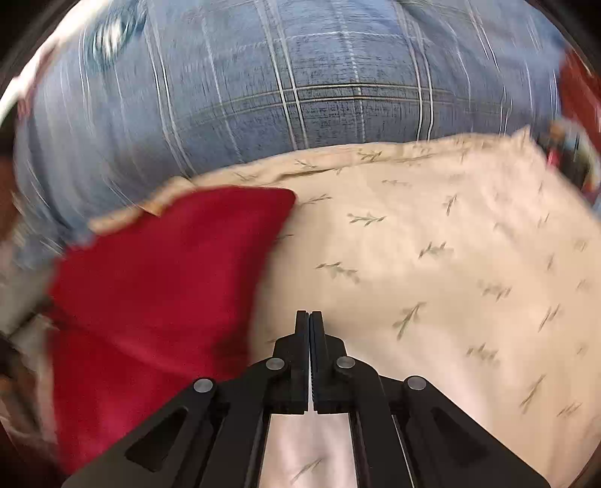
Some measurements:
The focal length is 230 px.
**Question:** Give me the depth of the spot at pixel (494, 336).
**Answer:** 97 millimetres.

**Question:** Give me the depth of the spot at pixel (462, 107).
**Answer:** 189 millimetres.

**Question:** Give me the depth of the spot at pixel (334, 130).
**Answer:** 238 millimetres.

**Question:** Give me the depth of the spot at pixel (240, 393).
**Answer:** 63 millimetres.

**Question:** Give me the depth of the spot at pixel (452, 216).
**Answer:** 147 millimetres.

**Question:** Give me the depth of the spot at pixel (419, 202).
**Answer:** 162 millimetres.

